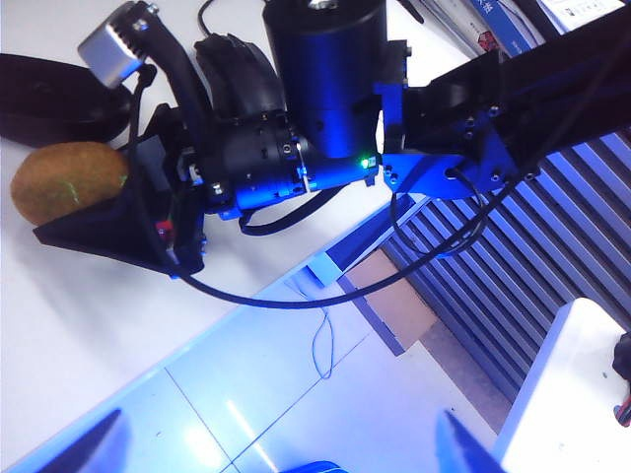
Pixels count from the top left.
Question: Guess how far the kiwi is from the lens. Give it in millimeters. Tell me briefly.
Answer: 253 mm.

